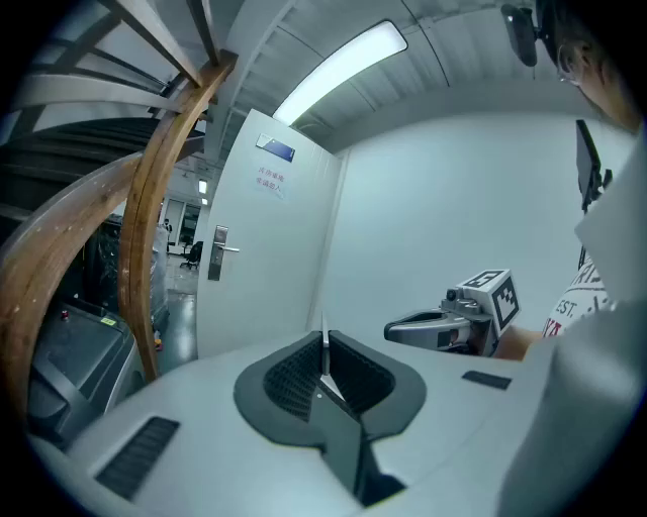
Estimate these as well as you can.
Input: Need depth of the spot at (x=277, y=198) from the camera.
Output: 1022mm.
Input: Please report the distance between the lens and the white door @ (x=268, y=274).
Output: 1066mm.
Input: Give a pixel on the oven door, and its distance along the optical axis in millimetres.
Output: I'd need a view that shows the oven door, and this one doesn't.
Input: Using depth, how far is the spot at (x=356, y=274) from the spot at (x=288, y=313)?
Output: 639mm.
